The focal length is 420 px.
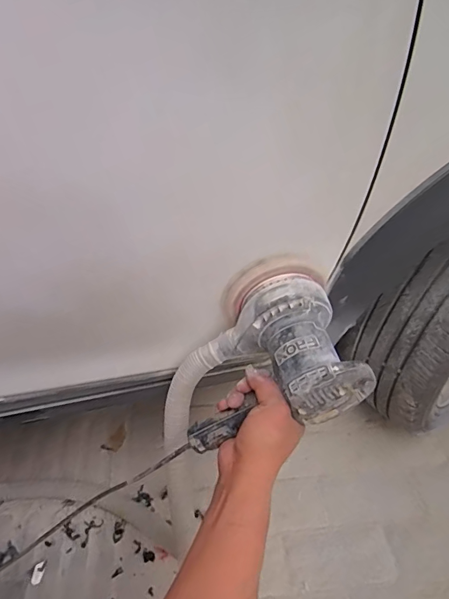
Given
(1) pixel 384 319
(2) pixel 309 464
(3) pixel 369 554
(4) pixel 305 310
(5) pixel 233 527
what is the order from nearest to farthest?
1. (5) pixel 233 527
2. (4) pixel 305 310
3. (1) pixel 384 319
4. (3) pixel 369 554
5. (2) pixel 309 464

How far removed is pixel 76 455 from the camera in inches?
35.58

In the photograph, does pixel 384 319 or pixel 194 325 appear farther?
pixel 384 319

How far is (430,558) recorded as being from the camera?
77.1 centimetres

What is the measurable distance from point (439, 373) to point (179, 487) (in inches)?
20.91

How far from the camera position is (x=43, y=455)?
0.91m

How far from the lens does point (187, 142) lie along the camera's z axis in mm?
449

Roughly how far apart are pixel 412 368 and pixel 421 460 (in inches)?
13.79

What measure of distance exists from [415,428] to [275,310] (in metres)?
0.48

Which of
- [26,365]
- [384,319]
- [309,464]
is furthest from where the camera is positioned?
[309,464]

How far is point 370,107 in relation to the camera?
45.0 cm

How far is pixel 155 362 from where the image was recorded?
61.1 cm

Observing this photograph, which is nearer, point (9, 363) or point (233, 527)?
point (233, 527)

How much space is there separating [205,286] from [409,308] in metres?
0.34

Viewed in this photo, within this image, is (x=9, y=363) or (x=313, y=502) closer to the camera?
(x=9, y=363)

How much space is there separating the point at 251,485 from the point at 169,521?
18.41 inches

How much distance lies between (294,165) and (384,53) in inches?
5.52

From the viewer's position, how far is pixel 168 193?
48.4 centimetres

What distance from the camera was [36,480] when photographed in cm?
85.5

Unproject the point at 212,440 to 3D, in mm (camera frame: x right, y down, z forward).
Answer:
(-14, 166, 492)

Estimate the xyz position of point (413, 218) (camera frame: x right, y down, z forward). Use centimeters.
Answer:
(23.3, -9.9, 51.6)

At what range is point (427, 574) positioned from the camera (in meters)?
0.75

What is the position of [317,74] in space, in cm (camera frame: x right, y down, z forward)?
(9.5, -22.8, 42.4)
